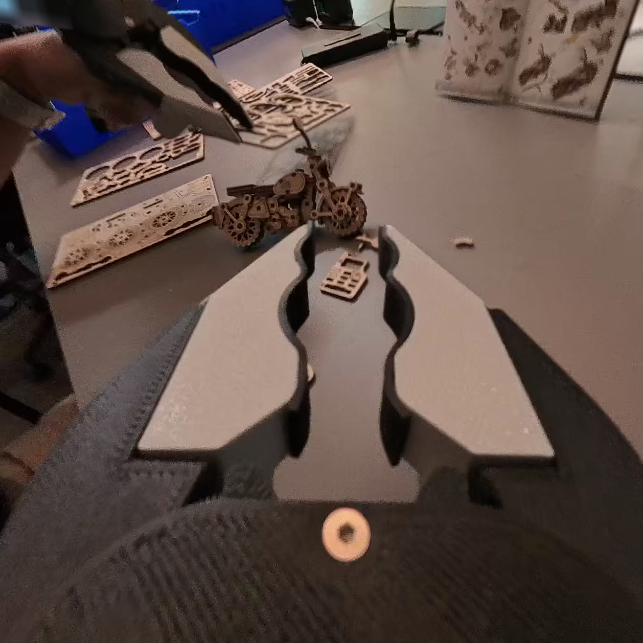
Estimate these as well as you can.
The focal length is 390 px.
(1) What is the distance between the camera and the surface at (x=421, y=16)?
Solution: From the lens, the surface at (x=421, y=16) is about 22.4 in away.
(2) How far from the camera would you say the surface at (x=548, y=151) is?
Solution: The depth of the surface at (x=548, y=151) is 11.3 in.
(3) Measure the straight-line distance from the surface at (x=548, y=151) to the surface at (x=5, y=378).
Solution: The distance separating the surface at (x=548, y=151) and the surface at (x=5, y=378) is roughly 69.4 in.
(4) Estimate how far from the lens the surface at (x=388, y=406) is.
Solution: Relative to the camera, the surface at (x=388, y=406) sits at a depth of 3.0 in.
